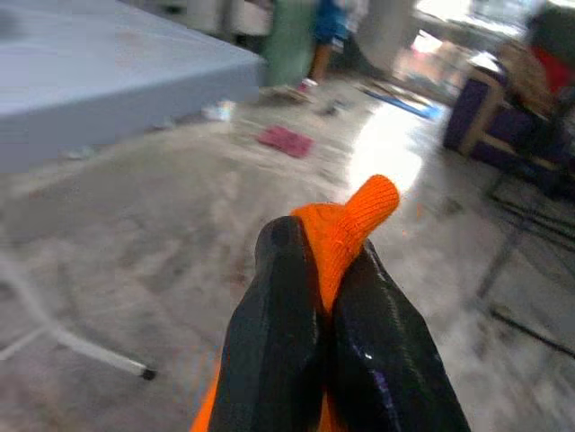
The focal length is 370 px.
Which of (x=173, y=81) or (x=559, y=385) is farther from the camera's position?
(x=559, y=385)

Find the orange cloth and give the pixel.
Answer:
(355, 216)

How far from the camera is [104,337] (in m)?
0.869

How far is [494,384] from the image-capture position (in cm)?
97.4

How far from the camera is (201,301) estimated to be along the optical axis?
0.989 m

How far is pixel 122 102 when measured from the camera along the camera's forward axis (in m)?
0.301

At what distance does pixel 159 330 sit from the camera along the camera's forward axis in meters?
0.903

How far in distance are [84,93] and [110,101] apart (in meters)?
0.021

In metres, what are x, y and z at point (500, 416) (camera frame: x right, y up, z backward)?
(0.525, -0.502, -0.908)

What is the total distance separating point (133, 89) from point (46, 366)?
2.608 ft

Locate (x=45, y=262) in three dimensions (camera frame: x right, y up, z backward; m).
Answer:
(-0.664, -0.127, -0.980)

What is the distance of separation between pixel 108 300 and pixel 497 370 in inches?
42.17

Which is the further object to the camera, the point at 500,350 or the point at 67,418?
the point at 500,350

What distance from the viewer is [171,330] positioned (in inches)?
35.80

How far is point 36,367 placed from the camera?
2.662 ft

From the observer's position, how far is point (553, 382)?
1.023 meters

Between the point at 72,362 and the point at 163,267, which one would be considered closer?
the point at 72,362

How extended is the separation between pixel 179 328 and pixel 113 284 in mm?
223
